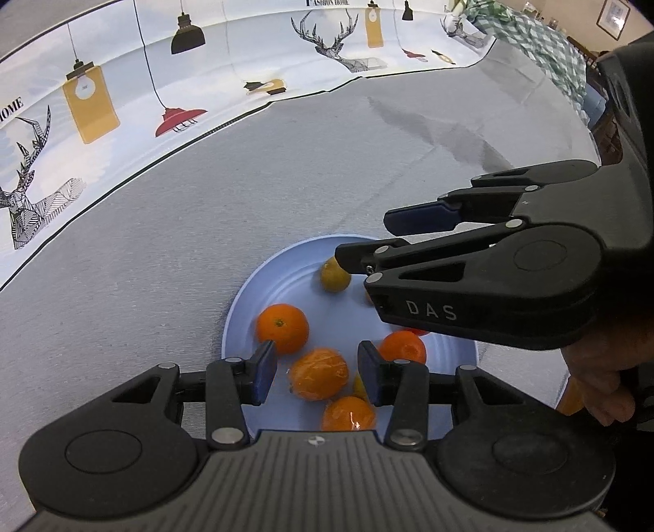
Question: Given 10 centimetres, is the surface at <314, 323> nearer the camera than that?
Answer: no

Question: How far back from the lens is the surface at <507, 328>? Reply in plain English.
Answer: The surface at <507, 328> lies at roughly 7.8 centimetres from the camera.

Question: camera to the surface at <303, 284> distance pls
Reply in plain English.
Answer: The distance between the lens and the surface at <303, 284> is 25.1 centimetres.

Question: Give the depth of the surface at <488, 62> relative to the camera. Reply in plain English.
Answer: In this image, the depth of the surface at <488, 62> is roughly 67.8 centimetres.

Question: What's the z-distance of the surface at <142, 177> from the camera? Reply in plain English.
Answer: The distance between the lens and the surface at <142, 177> is 29.1 centimetres.

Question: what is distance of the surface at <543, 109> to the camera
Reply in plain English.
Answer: The surface at <543, 109> has a depth from the camera of 59.0 centimetres.

